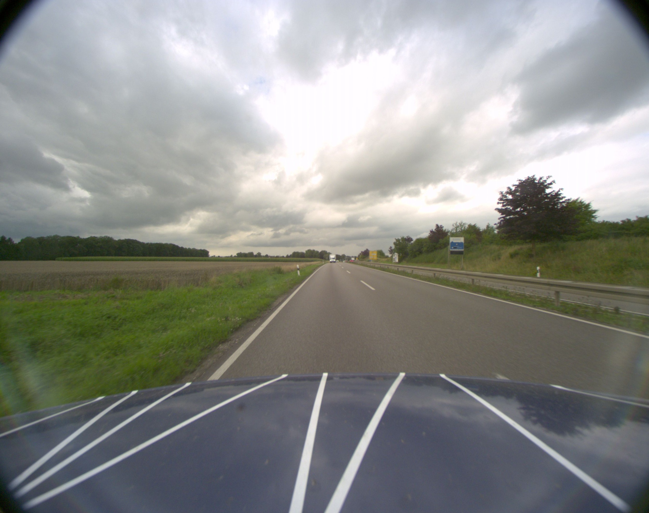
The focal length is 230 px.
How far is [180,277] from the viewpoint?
13560mm

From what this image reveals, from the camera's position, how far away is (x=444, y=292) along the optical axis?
1024cm

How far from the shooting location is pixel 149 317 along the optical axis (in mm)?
6398

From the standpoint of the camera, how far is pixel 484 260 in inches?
1430

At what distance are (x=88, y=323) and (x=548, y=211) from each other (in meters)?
35.3

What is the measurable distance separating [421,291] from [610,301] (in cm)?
586

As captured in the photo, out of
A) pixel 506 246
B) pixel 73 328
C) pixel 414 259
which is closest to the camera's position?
pixel 73 328

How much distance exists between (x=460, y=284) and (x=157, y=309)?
13.6m

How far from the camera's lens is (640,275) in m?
15.0

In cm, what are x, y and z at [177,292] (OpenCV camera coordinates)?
(-627, 143, 964)

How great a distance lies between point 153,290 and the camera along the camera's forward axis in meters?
11.2

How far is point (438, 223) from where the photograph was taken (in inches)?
2490

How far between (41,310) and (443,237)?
68.1 metres

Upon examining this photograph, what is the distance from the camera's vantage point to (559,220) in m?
23.1

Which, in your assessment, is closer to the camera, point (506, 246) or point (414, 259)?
point (506, 246)

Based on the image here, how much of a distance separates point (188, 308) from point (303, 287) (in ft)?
19.9

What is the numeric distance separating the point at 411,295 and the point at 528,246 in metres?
32.7

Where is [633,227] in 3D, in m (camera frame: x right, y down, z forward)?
(29.28, -3.02, 21.71)

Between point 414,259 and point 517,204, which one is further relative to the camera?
point 414,259

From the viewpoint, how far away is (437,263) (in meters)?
52.4

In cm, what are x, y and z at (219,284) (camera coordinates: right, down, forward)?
(-568, 135, 1220)

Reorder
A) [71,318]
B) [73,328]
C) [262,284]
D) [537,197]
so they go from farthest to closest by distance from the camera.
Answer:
[537,197]
[262,284]
[71,318]
[73,328]

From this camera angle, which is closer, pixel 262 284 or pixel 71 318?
pixel 71 318
